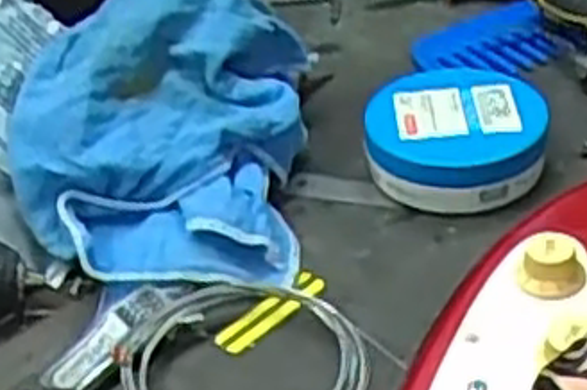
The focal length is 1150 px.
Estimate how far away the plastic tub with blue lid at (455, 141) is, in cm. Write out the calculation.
Opposite edges: (363, 138), (548, 138)
Physical span ≈ 8.6 cm
Span in pixels = 548 - 363 = 185 px
Depth = focal length * physical span / span in pixels = 1150 * 8.6 / 185 = 53.5 cm
